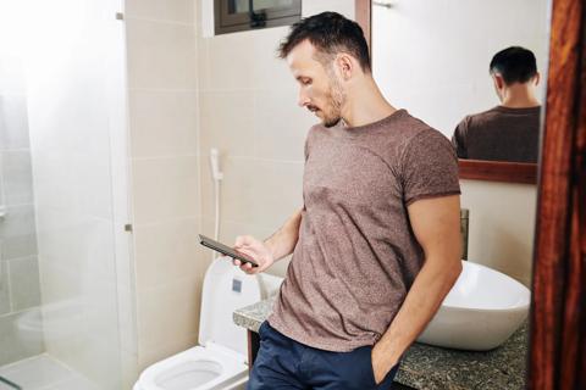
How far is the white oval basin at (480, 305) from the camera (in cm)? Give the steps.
Edge pixels: (497, 270), (451, 348)
Actual size ≈ 21.6 cm
Apparent size = √((497 − 451)² + (348 − 270)²) = 91 px
Focal length ≈ 550 px
Distance = focal length × actual size / apparent size = 550 × 21.6 / 91 = 130.5 cm
